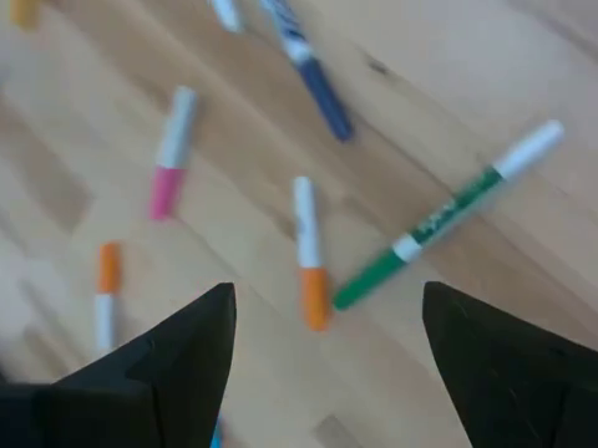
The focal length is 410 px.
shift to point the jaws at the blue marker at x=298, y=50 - 6 mm left / 67 mm up
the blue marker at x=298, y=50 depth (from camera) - 209 mm
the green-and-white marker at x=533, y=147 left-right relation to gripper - right
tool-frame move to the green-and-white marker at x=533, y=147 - 96 mm right / 26 mm up / 81 mm forward
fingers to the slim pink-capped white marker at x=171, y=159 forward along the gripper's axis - 161 mm
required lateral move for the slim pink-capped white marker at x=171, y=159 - left
